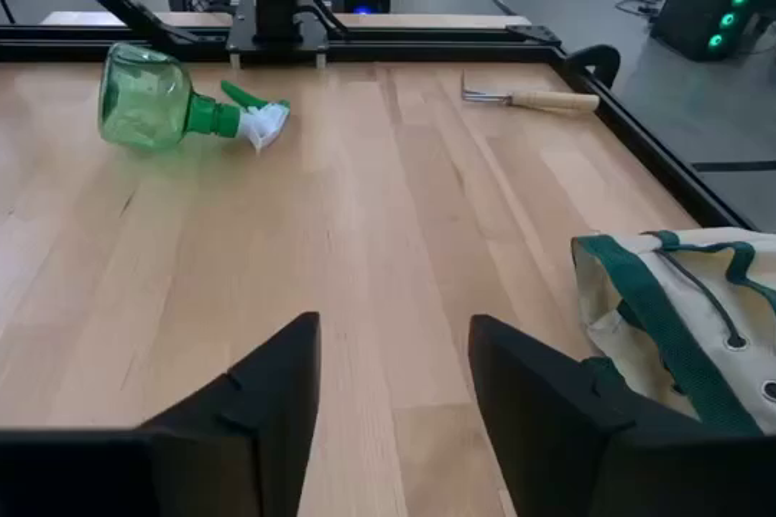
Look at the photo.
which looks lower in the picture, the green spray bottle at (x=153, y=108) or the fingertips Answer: the fingertips
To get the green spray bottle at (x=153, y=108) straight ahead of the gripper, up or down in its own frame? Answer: up
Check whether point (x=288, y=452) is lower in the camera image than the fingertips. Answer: yes
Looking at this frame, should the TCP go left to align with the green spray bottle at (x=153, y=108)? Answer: yes
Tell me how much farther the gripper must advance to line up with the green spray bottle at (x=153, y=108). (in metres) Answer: 0.328 m
